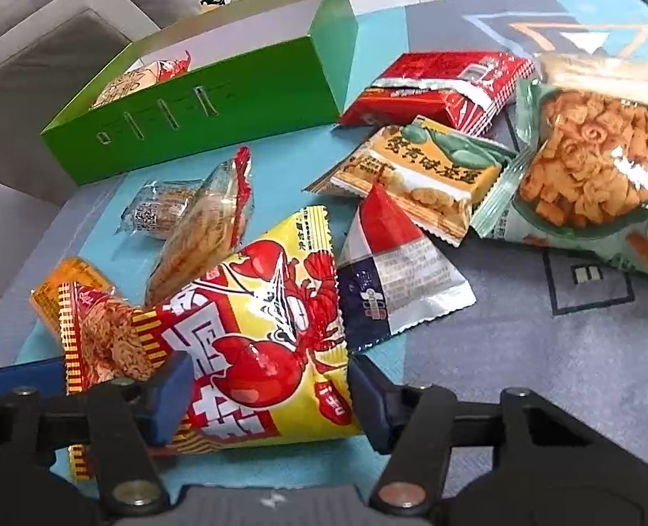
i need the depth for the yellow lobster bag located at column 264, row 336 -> About 13.4 cm.
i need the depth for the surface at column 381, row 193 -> About 16.7 cm.
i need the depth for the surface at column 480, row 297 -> About 18.0 cm.
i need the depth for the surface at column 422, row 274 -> About 17.2 cm.
